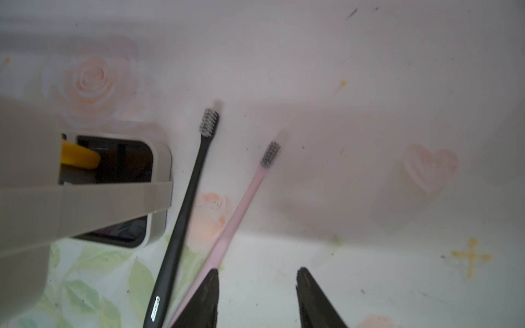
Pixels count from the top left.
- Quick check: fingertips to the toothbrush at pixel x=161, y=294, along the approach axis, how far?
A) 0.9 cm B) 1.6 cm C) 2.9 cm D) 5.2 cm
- C
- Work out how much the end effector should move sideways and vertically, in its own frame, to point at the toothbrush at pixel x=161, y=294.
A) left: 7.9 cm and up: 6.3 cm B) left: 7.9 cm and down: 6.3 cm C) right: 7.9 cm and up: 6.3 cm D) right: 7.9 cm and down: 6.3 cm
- B
